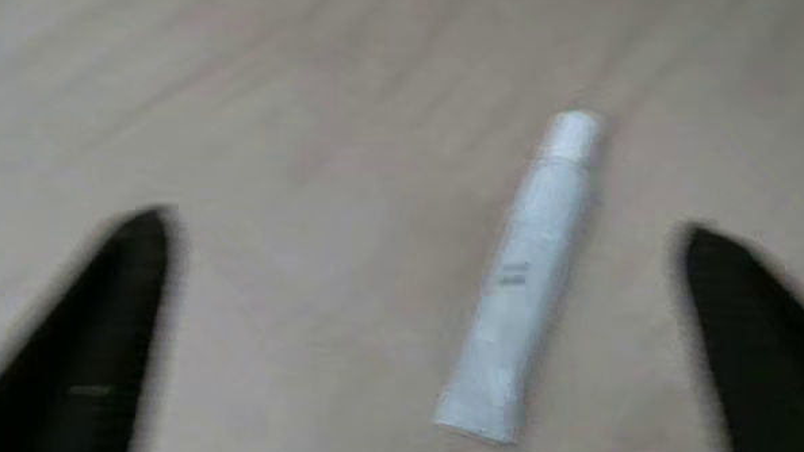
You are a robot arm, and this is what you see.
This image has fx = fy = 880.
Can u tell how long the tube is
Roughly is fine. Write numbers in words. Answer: Seventy-four millimetres
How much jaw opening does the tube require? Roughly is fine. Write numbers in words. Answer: Sixteen millimetres
